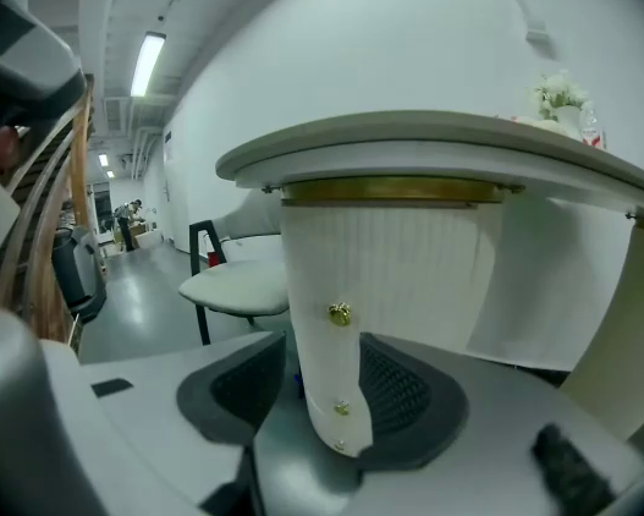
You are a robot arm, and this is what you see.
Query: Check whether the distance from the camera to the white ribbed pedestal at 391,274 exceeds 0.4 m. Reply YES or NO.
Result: NO
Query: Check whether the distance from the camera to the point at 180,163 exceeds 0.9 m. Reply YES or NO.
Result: YES
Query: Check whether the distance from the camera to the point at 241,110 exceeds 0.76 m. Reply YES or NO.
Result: YES
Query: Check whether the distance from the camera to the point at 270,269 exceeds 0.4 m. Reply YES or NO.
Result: YES
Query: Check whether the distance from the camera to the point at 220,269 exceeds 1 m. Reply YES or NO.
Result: NO
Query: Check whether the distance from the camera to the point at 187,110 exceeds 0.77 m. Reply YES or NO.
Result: YES
